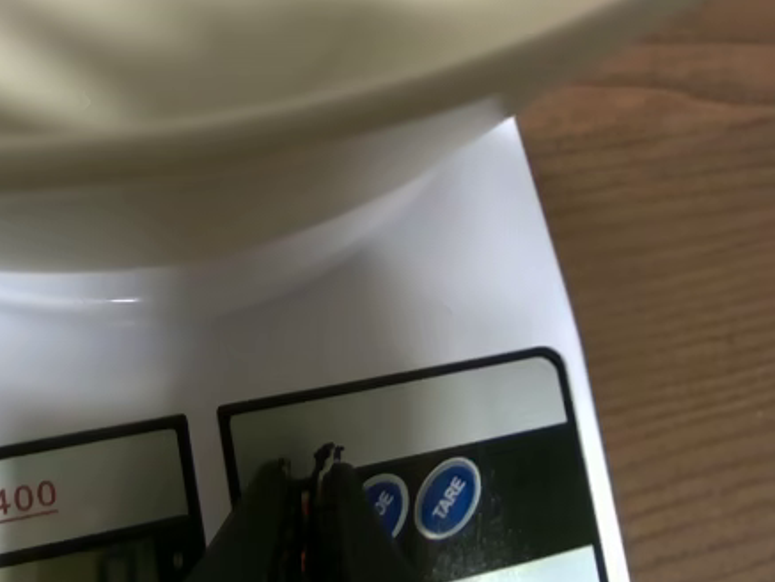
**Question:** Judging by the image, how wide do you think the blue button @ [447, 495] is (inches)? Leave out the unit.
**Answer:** 0.4

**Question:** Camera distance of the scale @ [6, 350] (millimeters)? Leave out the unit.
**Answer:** 99

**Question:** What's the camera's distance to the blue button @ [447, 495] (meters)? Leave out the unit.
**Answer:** 0.107

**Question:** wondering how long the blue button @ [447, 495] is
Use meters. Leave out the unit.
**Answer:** 0.016

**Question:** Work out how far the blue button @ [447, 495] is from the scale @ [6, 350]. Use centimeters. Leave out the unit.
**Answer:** 8.3

